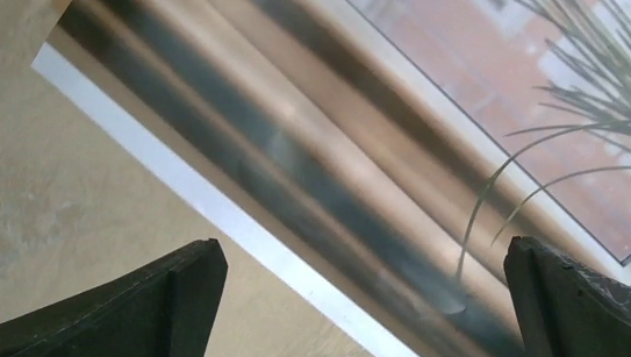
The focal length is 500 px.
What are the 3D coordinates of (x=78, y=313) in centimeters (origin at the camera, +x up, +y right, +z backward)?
(-2.4, -4.1, -9.6)

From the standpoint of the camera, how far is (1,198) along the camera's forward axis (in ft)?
0.96

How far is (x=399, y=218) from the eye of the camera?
256 millimetres

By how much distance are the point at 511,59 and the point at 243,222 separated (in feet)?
0.52

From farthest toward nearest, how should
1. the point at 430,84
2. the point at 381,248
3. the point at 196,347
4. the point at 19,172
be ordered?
the point at 19,172 > the point at 381,248 > the point at 430,84 > the point at 196,347

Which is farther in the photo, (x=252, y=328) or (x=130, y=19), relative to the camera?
(x=252, y=328)

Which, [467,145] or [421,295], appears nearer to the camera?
[467,145]

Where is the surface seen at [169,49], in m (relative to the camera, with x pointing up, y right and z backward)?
(0.062, -0.069, -0.252)

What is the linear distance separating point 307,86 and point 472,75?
0.261 feet

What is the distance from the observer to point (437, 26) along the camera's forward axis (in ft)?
0.73

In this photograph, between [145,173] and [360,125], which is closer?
[360,125]

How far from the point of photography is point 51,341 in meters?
0.08

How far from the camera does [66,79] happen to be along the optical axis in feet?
0.88

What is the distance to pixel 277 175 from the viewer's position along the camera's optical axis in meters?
0.26

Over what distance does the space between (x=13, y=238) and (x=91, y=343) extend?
0.24 metres

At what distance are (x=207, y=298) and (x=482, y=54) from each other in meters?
0.16

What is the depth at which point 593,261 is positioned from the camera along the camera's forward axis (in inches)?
9.60

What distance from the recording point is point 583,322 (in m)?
0.09

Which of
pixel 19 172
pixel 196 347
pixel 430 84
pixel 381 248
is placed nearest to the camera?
pixel 196 347

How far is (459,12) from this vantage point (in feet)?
0.72

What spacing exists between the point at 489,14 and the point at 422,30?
0.104 ft

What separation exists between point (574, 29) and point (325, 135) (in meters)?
0.13

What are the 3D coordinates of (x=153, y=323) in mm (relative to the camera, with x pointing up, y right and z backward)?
(-31, -34, -113)
